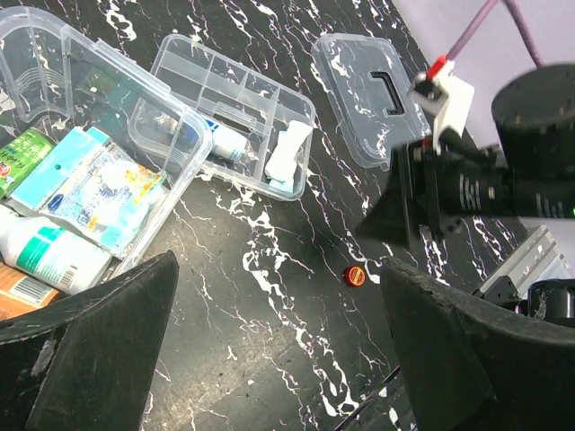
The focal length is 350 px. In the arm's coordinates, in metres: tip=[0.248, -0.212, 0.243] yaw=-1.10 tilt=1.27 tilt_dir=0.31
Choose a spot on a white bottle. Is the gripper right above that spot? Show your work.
White bottle: at (45, 251)
Where the gripper would land: (169, 311)
Offset right in the image ~ -0.107 m
Offset up in the image ~ 0.034 m
Image right, in the arm's axes = (cos(yaw), sin(yaw)) = (cos(-1.10), sin(-1.10)) = (0.454, -0.891)
Image up, in the arm's axes = (-sin(yaw), cos(yaw)) = (0.891, 0.454)
Move = offset right * image right + offset up * image up = -0.107 * (0.454, -0.891) + 0.034 * (0.891, 0.454) = (-0.018, 0.111) m
New position = tip + move = (0.248, -0.212) + (-0.018, 0.111) = (0.230, -0.101) m
Distance to move = sqrt((-0.018)**2 + 0.111**2) = 0.112 m
Lined up (within 0.02 m)? 0.112 >= 0.02, so no
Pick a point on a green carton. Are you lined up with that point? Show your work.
Green carton: at (22, 157)
Where the gripper would land: (169, 311)
Offset right in the image ~ -0.143 m
Offset up in the image ~ 0.116 m
Image right, in the arm's axes = (cos(yaw), sin(yaw)) = (cos(-1.10), sin(-1.10)) = (0.454, -0.891)
Image up, in the arm's axes = (-sin(yaw), cos(yaw)) = (0.891, 0.454)
Move = offset right * image right + offset up * image up = -0.143 * (0.454, -0.891) + 0.116 * (0.891, 0.454) = (0.038, 0.180) m
New position = tip + move = (0.248, -0.212) + (0.038, 0.180) = (0.286, -0.032) m
Distance to move = sqrt(0.038**2 + 0.180**2) = 0.184 m
Lined up (within 0.02 m)? 0.184 >= 0.02, so no
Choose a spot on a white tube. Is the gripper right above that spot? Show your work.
White tube: at (229, 142)
Where the gripper would land: (169, 311)
Offset right in the image ~ 0.037 m
Offset up in the image ~ 0.182 m
Image right, in the arm's axes = (cos(yaw), sin(yaw)) = (cos(-1.10), sin(-1.10)) = (0.454, -0.891)
Image up, in the arm's axes = (-sin(yaw), cos(yaw)) = (0.891, 0.454)
Move = offset right * image right + offset up * image up = 0.037 * (0.454, -0.891) + 0.182 * (0.891, 0.454) = (0.179, 0.050) m
New position = tip + move = (0.248, -0.212) + (0.179, 0.050) = (0.427, -0.162) m
Distance to move = sqrt(0.179**2 + 0.050**2) = 0.186 m
Lined up (within 0.02 m)? 0.186 >= 0.02, so no
